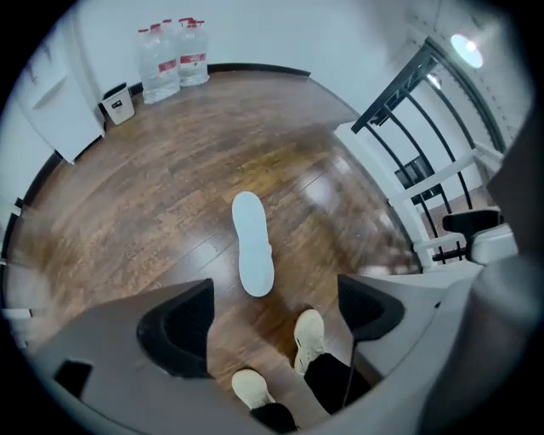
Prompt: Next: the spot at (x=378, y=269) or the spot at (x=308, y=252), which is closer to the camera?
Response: the spot at (x=308, y=252)

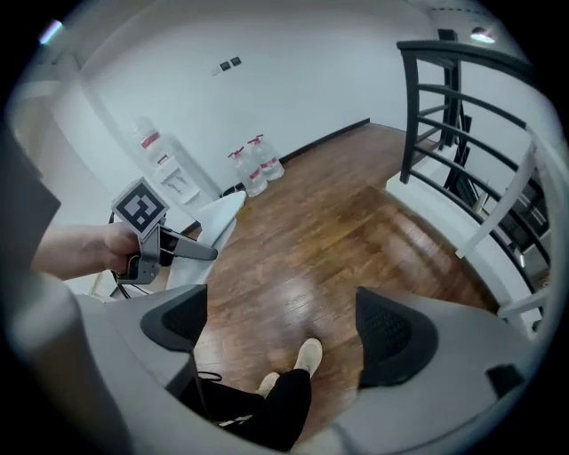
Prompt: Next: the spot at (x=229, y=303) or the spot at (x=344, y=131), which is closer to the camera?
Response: the spot at (x=229, y=303)

